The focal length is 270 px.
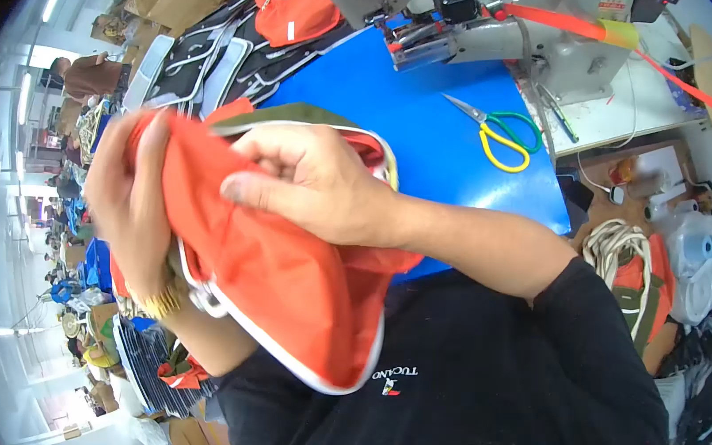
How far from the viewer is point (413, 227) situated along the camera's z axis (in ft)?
0.671

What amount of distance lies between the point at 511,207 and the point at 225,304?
1.433 feet

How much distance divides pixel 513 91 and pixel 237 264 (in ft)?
1.649

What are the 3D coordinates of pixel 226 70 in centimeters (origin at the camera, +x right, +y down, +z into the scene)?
(-35.9, -42.4, 60.4)

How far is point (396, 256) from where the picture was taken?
32.6 centimetres

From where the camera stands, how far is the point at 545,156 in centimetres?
37.1

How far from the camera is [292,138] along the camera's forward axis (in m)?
0.165

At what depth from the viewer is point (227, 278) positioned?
181mm

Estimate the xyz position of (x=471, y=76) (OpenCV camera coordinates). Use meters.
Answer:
(0.217, -0.285, 0.435)

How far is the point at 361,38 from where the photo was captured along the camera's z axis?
53.4 centimetres

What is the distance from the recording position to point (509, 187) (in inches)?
16.05

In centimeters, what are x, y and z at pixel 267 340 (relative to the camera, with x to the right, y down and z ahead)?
(-6.1, 7.9, 16.6)

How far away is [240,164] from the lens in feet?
0.567

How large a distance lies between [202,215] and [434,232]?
0.171 m

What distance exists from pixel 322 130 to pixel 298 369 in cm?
16.0

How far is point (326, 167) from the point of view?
169 millimetres
